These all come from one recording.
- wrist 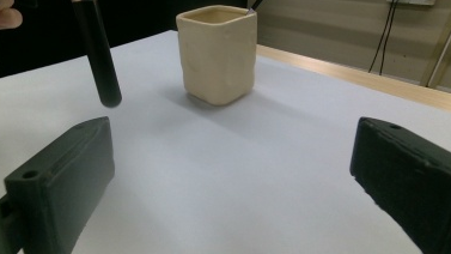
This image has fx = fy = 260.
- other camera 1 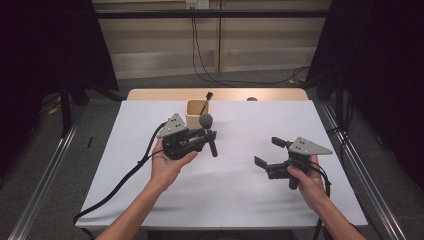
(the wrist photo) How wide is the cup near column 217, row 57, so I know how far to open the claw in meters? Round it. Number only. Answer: 0.09
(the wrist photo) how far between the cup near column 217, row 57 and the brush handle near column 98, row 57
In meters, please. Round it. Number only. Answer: 0.15
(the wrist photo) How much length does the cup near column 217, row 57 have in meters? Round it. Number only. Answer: 0.14
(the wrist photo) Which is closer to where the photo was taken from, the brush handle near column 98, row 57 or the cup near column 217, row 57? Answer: brush handle
